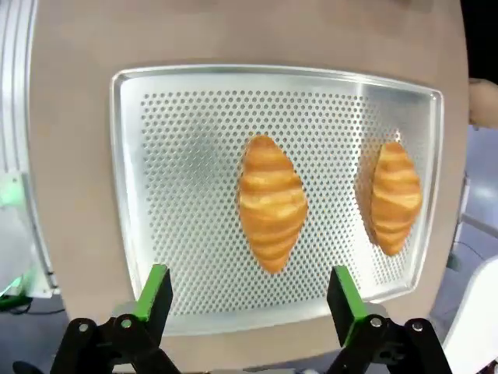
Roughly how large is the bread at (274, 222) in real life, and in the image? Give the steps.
True size ≈ 14.4 cm
Edge pixels: (266, 136), (279, 270)
Size in the image = sqrt((279 - 266)^2 + (270 - 136)^2) = 135 px
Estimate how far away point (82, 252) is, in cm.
28.5
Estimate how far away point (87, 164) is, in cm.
26.3
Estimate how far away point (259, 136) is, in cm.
27.2
